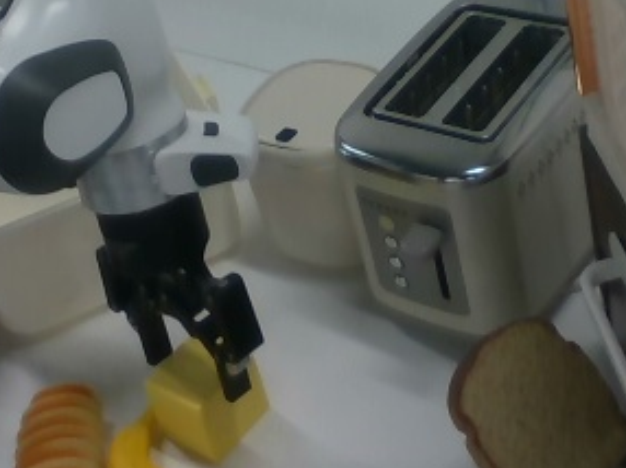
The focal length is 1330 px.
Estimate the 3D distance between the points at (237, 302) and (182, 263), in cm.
4.7
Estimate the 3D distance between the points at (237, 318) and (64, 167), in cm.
19.3
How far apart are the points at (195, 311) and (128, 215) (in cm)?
8.9
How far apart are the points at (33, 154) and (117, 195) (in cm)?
11.4
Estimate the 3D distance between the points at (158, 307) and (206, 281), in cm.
6.4
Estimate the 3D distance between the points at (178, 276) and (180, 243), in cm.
2.7
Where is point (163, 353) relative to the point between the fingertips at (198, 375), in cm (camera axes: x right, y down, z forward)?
-2.9, -1.0, 3.0
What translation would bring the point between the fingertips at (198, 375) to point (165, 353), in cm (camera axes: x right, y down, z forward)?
-2.8, -1.0, 3.2
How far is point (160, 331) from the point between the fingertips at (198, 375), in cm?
4.9
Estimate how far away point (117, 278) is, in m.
1.02
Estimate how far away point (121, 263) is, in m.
0.94
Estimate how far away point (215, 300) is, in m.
0.92
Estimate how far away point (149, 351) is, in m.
1.03
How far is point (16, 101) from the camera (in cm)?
79.3
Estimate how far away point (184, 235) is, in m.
0.93
